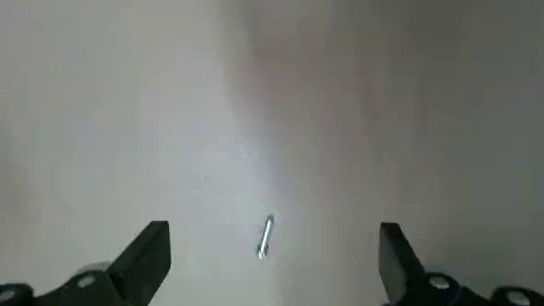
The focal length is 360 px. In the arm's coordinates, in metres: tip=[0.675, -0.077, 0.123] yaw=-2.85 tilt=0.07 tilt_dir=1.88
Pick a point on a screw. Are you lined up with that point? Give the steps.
Screw: pixel (262, 248)
Spot straight below the gripper: (287, 144)
Error right in the picture ≈ -0.023 m
Error up in the picture ≈ -0.092 m
Picture right, in the arm's axes = (cos(yaw), sin(yaw)) = (cos(-2.85), sin(-2.85)) = (-0.958, -0.287)
Picture up, in the arm's axes = (-sin(yaw), cos(yaw)) = (0.287, -0.958)
Move = error right * picture right + error up * picture up = -0.023 * (-0.958, -0.287) + (-0.092) * (0.287, -0.958) = (-0.004, 0.095) m
Goal = tip + move = (0.675, -0.077) + (-0.004, 0.095) = (0.671, 0.018) m
Length of the move = sqrt((-0.004)^2 + 0.095^2) = 0.095 m
Lined up (within 0.02 m)? 0.095 >= 0.02, so no
